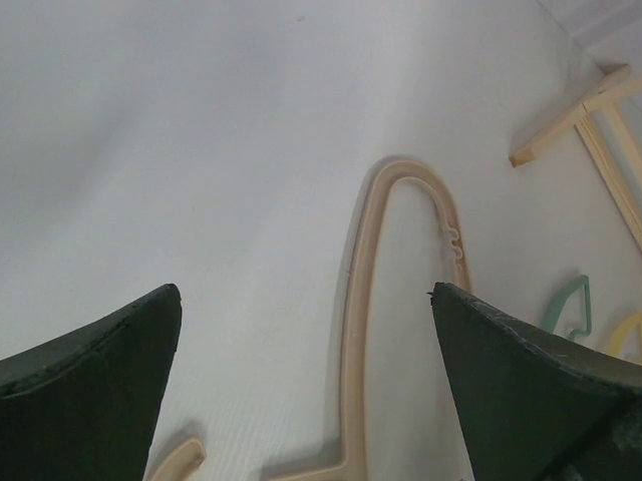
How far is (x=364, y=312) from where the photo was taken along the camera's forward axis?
291mm

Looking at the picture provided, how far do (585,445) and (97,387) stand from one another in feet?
0.302

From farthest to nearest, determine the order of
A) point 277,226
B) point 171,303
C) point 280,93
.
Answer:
point 280,93
point 277,226
point 171,303

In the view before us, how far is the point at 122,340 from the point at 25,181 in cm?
15.3

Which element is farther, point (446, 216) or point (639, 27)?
point (639, 27)

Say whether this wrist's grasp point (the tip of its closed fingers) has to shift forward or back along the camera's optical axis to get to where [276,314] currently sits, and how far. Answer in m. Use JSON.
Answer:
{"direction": "forward", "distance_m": 0.112}

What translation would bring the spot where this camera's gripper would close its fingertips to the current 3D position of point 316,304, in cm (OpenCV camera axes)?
(0.2, 2.2, 12.7)

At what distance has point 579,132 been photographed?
0.483m

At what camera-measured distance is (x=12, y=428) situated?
64mm

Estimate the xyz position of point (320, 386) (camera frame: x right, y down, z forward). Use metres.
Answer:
(-0.001, 0.090, 0.266)

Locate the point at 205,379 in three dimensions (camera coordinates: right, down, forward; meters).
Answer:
(-0.063, 0.076, 0.232)

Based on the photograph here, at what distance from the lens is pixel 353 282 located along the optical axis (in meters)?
0.291

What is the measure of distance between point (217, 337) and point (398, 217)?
0.529ft

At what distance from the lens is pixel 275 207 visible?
27.5cm

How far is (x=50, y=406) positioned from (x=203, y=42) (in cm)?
25.4

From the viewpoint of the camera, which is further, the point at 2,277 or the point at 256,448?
the point at 256,448

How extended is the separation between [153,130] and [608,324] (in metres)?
0.458

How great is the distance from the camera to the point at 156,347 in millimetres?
124

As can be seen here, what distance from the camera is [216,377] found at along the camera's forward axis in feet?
0.772

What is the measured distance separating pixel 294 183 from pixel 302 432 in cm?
15.5

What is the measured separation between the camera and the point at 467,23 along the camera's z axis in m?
0.421

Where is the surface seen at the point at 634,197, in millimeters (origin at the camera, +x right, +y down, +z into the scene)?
(359, -49, 498)

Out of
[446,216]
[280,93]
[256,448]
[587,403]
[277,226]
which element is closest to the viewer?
[587,403]

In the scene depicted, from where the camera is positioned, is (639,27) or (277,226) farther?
(639,27)

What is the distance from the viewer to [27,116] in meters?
0.214

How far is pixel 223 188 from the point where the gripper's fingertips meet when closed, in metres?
0.132

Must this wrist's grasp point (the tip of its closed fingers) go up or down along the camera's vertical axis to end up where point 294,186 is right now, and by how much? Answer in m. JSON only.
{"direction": "up", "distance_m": 0.054}
